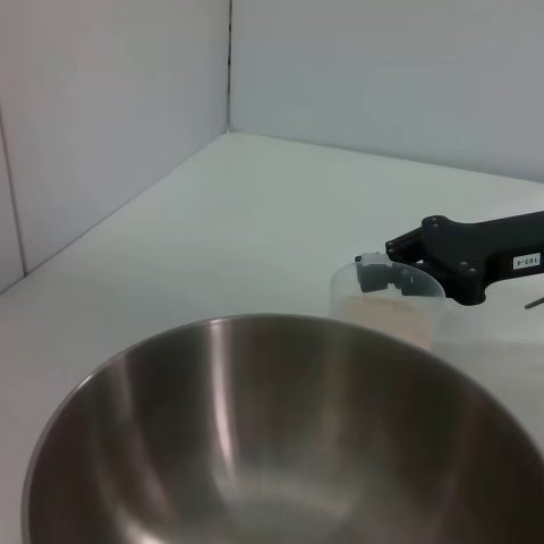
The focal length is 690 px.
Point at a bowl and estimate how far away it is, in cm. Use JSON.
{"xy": [251, 430], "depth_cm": 39.5}
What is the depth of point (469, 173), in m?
0.780
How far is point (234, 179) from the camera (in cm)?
75.9
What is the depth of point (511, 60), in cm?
71.4
